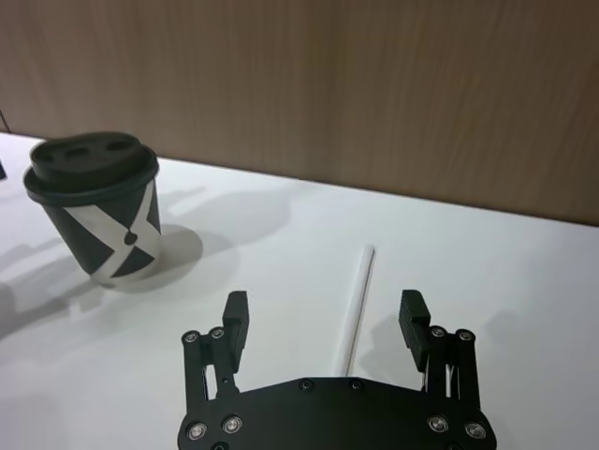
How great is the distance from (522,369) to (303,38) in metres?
0.32

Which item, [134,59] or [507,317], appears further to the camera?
[134,59]

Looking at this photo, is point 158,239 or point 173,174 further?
point 173,174

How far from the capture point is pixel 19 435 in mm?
223

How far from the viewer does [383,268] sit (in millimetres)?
325

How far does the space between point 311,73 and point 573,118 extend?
0.23 metres

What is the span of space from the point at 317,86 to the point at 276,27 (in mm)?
64

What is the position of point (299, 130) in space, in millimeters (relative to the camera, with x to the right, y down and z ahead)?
(3, -102, 399)

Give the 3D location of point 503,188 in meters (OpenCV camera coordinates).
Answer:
(0.211, -0.037, 0.375)

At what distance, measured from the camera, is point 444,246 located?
1.133 feet

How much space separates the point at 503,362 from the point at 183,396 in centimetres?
22.0

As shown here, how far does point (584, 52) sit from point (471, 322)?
0.22 meters

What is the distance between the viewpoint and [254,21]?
0.34 metres

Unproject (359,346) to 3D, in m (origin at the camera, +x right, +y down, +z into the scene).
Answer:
(0.046, 0.088, 0.267)

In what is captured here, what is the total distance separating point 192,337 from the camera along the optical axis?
147mm

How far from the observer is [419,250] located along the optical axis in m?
0.34

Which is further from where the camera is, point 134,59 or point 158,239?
point 134,59

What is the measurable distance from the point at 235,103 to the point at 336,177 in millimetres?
140

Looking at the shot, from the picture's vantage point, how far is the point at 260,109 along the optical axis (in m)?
0.40

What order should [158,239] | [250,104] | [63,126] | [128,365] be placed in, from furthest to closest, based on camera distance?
[63,126], [250,104], [158,239], [128,365]

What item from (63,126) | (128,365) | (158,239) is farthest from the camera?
(63,126)

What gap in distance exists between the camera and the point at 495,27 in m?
0.28

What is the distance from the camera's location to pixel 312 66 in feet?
1.14
